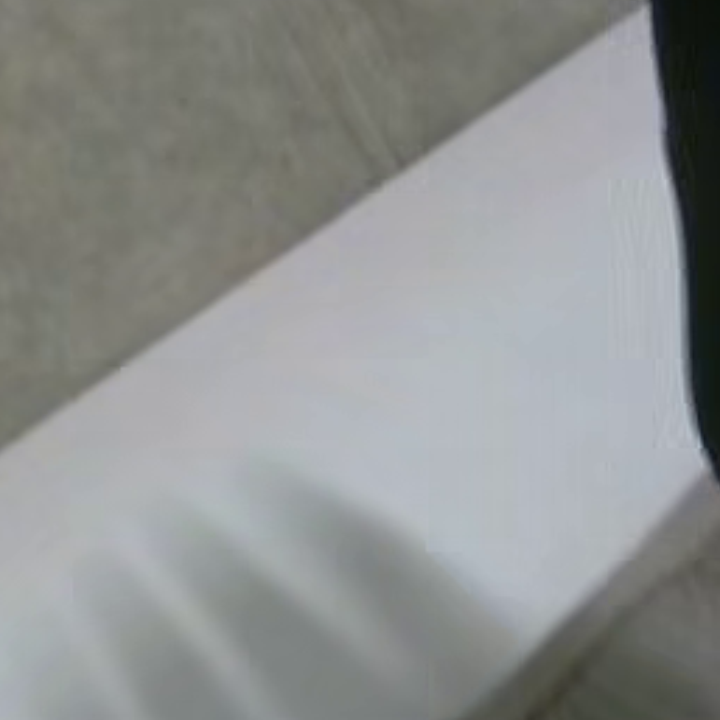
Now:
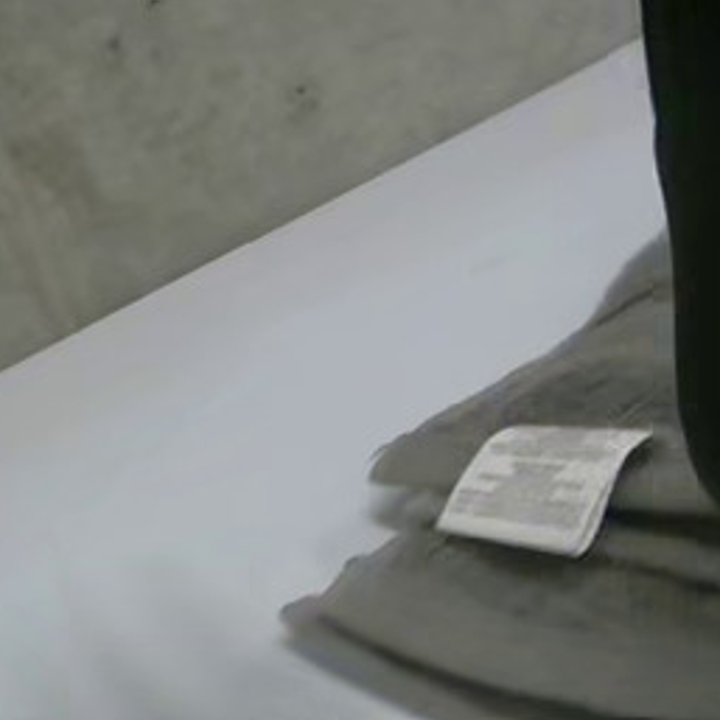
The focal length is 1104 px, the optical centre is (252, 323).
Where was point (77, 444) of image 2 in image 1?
[484, 277]
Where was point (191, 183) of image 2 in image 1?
out of view
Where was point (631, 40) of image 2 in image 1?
out of view
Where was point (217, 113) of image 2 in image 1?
out of view
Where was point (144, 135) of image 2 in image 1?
out of view
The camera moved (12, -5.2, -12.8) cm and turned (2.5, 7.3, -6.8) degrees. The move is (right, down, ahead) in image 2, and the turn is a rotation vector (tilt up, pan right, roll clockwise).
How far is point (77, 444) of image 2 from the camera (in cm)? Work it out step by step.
Same point in image 1: (484, 277)
Lens distortion: small
Corrected for the turn = (484, 277) rotated by (-2.5, -7.3, 6.8) degrees = (341, 345)
Disparity in x = 341 - 77 = 264 px
Pixels from centre = 341 - 252 = 89 px
Depth = (focal length · move right - pixels from centre · move ahead) / disparity = (1104 · 12 - 89 · (-12.8)) / 264 = (13248 - (-1139.2)) / 264 = 14387.2 / 264 = 54.5 cm
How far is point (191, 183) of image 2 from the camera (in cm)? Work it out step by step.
Same point in image 1: out of view, so can't triangulate
Depth by eye ≈ 72.0 cm
